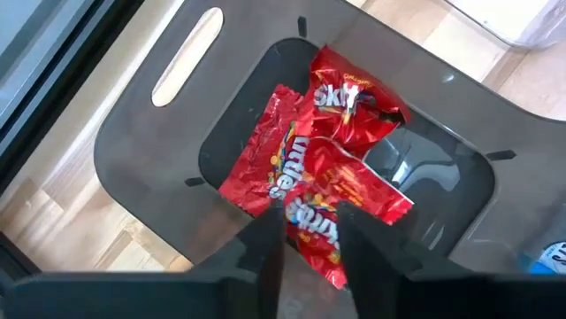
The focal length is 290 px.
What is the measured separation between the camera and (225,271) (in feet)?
0.190

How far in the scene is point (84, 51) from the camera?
0.678 feet

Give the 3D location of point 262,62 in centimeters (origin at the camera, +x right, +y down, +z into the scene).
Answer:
(-1.6, -7.0, 20.1)

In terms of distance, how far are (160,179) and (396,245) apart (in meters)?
0.183

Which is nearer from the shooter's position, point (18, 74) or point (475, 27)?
point (475, 27)

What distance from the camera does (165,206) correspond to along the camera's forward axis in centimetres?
20.8

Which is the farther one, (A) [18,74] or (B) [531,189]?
(A) [18,74]

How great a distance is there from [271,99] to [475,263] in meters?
0.168

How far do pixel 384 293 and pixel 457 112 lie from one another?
162 millimetres

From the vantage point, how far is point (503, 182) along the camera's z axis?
180 mm

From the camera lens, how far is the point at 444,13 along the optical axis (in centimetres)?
18.9

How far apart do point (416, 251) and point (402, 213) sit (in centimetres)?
11.3

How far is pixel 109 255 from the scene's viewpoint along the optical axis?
21.3 cm

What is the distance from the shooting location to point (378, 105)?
0.561 feet

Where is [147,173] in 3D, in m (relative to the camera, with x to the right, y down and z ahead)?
(-0.102, 0.008, 0.211)

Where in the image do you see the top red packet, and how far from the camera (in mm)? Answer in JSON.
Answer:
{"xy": [309, 222], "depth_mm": 170}

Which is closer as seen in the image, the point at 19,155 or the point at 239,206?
the point at 239,206

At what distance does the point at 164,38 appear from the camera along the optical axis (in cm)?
21.4
